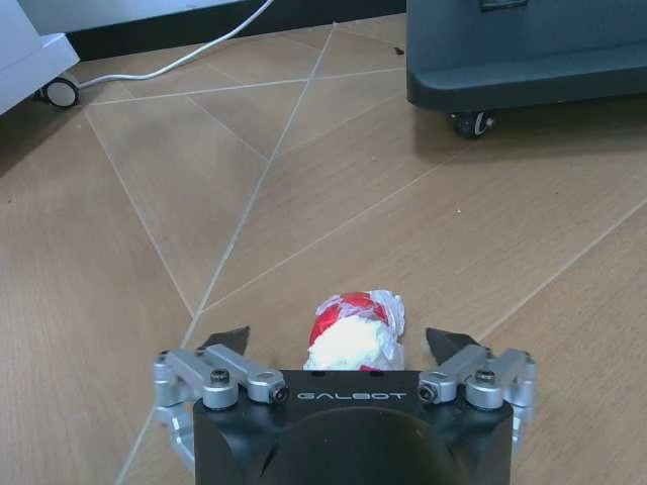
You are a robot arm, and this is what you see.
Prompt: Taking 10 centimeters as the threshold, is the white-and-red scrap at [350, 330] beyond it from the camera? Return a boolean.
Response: True

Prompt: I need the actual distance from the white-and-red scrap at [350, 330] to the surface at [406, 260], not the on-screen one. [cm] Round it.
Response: 11 centimeters

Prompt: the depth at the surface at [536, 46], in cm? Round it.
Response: 30 centimeters

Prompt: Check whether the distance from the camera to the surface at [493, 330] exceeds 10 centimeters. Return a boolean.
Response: True

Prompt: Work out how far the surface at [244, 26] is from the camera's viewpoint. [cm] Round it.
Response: 71 centimeters

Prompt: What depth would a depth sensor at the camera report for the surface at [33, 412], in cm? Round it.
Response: 26 centimeters

